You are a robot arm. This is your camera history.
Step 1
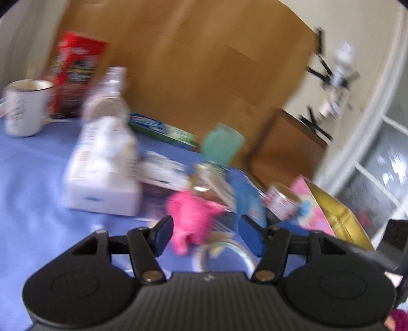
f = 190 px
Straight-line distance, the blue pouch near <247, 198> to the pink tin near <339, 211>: 50.2 cm.
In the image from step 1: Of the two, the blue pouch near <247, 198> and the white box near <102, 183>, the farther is the blue pouch.
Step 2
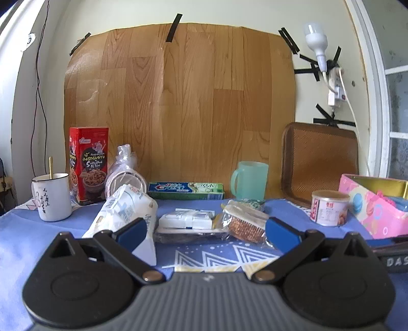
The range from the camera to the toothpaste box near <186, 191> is 49.2 cm.
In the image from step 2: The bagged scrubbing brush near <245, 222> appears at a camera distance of 25.5 cm.
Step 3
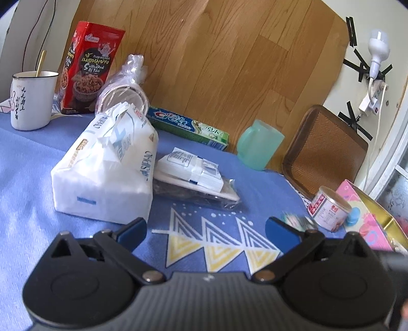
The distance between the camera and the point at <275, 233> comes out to 13.0 cm.
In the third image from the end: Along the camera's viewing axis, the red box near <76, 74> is 28.1 cm out.
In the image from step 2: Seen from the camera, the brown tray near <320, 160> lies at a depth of 54.7 cm.
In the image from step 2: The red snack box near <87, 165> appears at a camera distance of 38.8 cm.
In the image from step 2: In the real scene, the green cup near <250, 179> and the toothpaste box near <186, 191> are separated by 16.8 cm, point to point.
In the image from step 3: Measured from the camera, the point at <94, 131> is 17.3 cm away.
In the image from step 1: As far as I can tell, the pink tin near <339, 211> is 60.0 cm from the camera.
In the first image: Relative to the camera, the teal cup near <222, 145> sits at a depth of 49.3 cm.
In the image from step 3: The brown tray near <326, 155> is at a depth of 51.4 cm.
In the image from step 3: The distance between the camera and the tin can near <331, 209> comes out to 28.7 cm.
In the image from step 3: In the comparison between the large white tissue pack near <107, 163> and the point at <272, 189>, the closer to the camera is the large white tissue pack near <107, 163>.
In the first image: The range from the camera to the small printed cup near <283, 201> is 39.4 cm.
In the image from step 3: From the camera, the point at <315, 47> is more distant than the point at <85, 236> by 25.0 cm.
